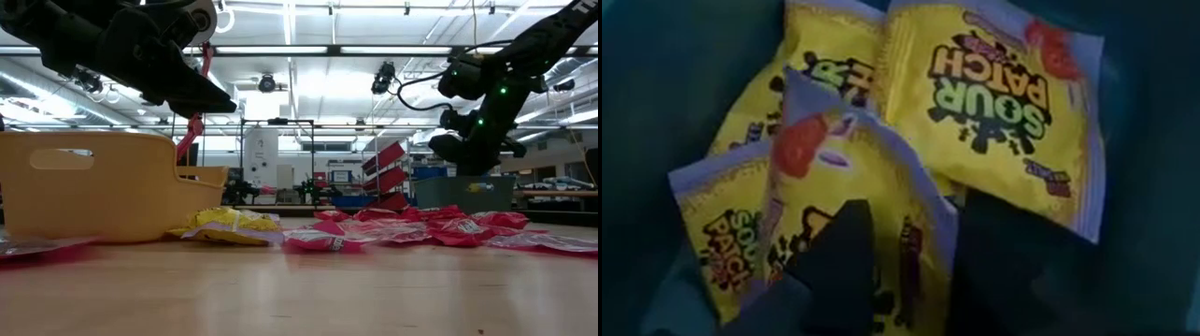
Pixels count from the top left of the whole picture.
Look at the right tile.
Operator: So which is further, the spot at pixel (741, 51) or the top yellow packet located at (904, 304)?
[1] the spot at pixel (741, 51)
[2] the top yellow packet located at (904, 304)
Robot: [1] the spot at pixel (741, 51)
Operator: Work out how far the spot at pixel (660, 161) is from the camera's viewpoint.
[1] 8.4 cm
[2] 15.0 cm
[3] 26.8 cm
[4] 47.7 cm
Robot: [2] 15.0 cm
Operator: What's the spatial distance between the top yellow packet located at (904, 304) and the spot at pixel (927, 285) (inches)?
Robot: 0.2 in
